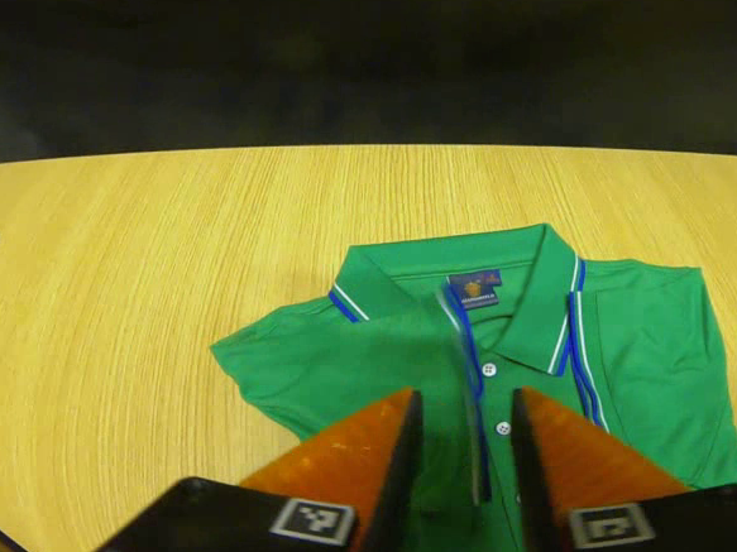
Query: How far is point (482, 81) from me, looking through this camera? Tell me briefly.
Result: About 10.9 inches.
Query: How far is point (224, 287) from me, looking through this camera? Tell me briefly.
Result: About 10.0 inches.
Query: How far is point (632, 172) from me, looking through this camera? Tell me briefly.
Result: About 11.4 inches.
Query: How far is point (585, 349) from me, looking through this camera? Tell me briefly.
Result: About 7.6 inches.
